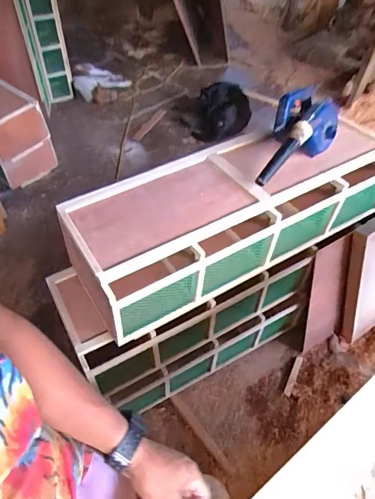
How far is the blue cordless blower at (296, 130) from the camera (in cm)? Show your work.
Opposite edges: (292, 90), (264, 185)
Actual span ≈ 29.1 cm
Span in pixels = √((292 - 264)² + (185 - 90)²) = 99 px
Focal length ≈ 360 px
Distance from the camera = focal length · actual span / span in pixels = 360 · 29.1 / 99 = 105.8 cm
